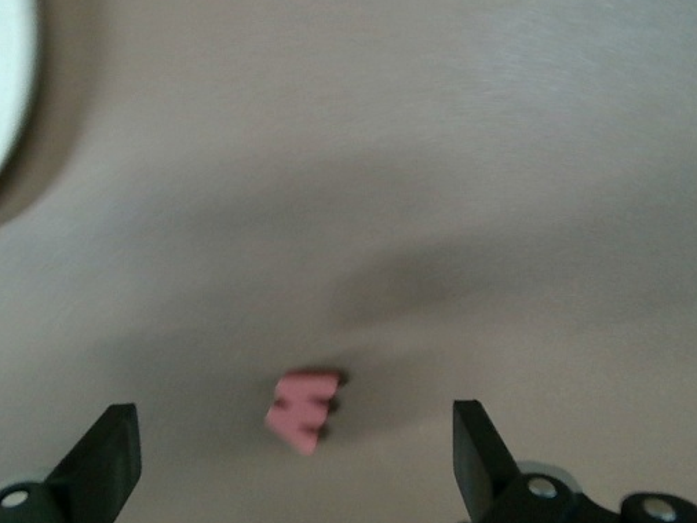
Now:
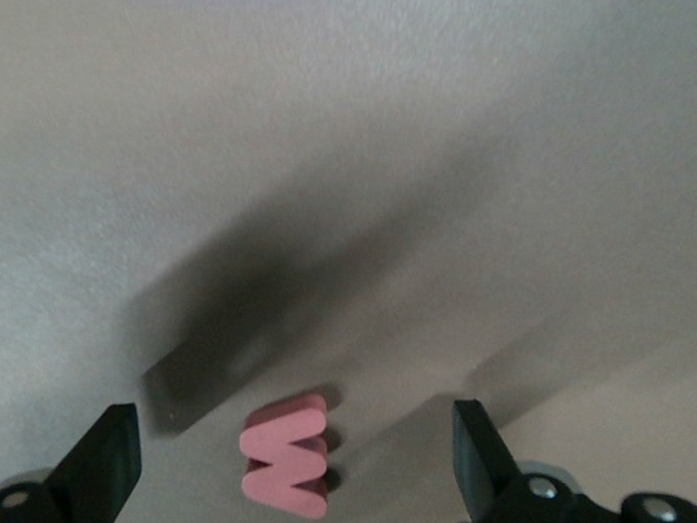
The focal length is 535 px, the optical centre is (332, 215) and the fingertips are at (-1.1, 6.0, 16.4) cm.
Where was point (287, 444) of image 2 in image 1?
[305, 400]
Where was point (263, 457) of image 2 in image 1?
[286, 404]
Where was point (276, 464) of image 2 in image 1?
[292, 410]
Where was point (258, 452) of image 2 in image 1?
[283, 399]
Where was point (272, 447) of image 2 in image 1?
[294, 399]
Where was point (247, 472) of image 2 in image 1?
[271, 410]
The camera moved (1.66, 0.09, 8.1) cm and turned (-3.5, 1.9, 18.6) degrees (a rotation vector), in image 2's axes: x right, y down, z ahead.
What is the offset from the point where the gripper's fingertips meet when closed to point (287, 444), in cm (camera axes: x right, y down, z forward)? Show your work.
In image 1: (305, 400)
Lens distortion: small
With the camera's turn undone = (305, 400) rotated by (3.5, -1.9, -18.6) degrees = (342, 367)
Disparity in y = 367 − 444 = -77 px
Pixels from centre = 367 − 215 = 152 px
Depth = (focal length × move down − pixels from centre × move ahead) ÷ disparity = (535 × 0.09 − 152 × 8.1) ÷ (-77) = (48.15 − 1231.2) ÷ (-77) = -1183.05 ÷ (-77) = 15.4 cm
Right of the camera = (x − centre x) × depth ÷ focal length = (287 − 332) × 15.4 ÷ 535 = -1.3 cm
Down from the camera = (y − centre y) × depth ÷ focal length = (444 − 215) × 15.4 ÷ 535 = 6.6 cm
From the fingertips = (right, down, depth) − fingertips = (-1.3, 6.6, 15.4) − (-1.1, 6.0, 16.4) = (-0.2, 0.6, -1.0) cm
Between the fingers? yes
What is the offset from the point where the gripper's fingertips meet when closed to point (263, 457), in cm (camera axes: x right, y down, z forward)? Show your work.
In image 1: (286, 404)
Lens distortion: small
With the camera's turn undone = (286, 404) rotated by (3.5, -1.9, -18.6) degrees = (326, 376)
Disparity in y = 376 − 457 = -81 px
Pixels from centre = 376 − 215 = 161 px
Depth = (focal length × move down − pixels from centre × move ahead) ÷ disparity = (535 × 0.09 − 161 × 8.1) ÷ (-81) = (48.15 − 1304.1) ÷ (-81) = -1255.95 ÷ (-81) = 15.5 cm
Right of the camera = (x − centre x) × depth ÷ focal length = (263 − 332) × 15.5 ÷ 535 = -2.0 cm
Down from the camera = (y − centre y) × depth ÷ focal length = (457 − 215) × 15.5 ÷ 535 = 7.0 cm
From the fingertips = (right, down, depth) − fingertips = (-2.0, 7.0, 15.5) − (-1.1, 6.0, 16.4) = (-0.9, 1.0, -0.9) cm
Between the fingers? yes
